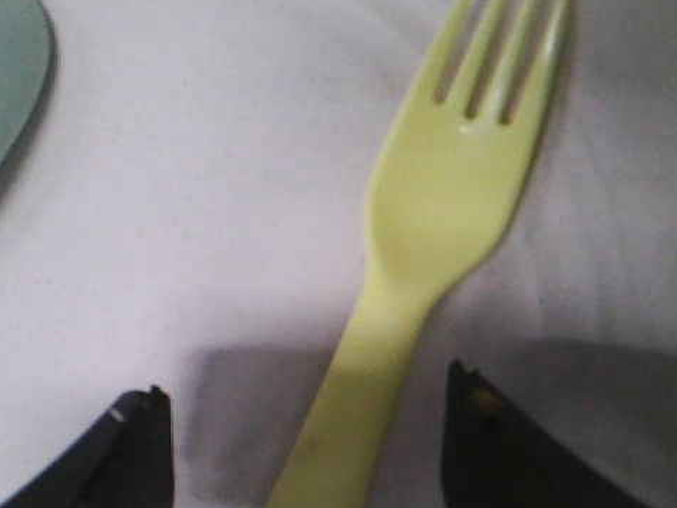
Does the gap between the lens and the surface at (542,273) exceed 300 millimeters? (yes/no) -> No.
How much distance separates the camera from the surface at (656,314)? -> 123 millimeters.
For this image, determine the depth of the surface at (538,500). -> 80 millimeters.
Let me know the depth of the surface at (289,109). -> 138 millimeters.
Can you tell how far the surface at (268,474) is from the camera? -> 134 millimeters.
